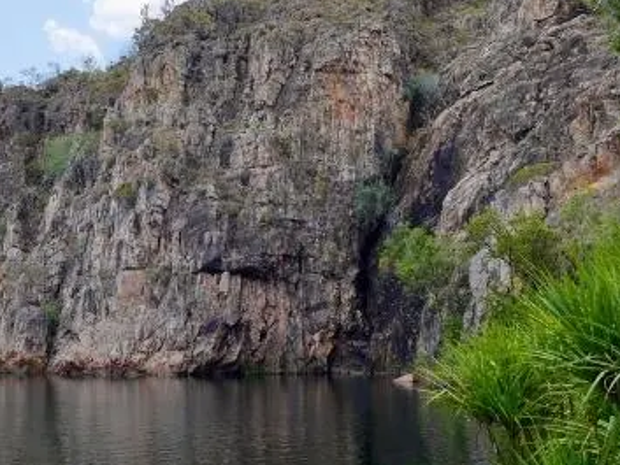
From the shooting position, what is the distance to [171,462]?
41401mm

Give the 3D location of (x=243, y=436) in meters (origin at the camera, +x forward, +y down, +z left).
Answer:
(50.63, 9.29, 3.07)

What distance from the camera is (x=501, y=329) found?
58.0ft

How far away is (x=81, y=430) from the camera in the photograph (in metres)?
54.6

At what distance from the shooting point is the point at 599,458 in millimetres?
12139

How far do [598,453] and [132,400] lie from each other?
6790 centimetres

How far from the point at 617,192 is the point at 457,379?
62.8 metres

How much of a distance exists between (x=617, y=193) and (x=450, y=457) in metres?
42.0

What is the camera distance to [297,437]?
162ft

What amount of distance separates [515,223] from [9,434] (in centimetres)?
3568

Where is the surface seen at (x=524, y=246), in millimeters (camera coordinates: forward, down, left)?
(66665, 825, -12680)

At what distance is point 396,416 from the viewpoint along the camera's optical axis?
58.9 meters

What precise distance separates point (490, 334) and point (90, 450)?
1223 inches

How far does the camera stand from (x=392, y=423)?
5480cm

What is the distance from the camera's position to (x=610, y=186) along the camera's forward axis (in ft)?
263

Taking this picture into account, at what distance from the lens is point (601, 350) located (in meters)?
10.8

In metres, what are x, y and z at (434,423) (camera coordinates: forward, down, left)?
(53.27, 9.10, -5.90)

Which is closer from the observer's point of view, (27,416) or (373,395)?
(27,416)

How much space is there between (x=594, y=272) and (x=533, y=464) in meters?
5.66
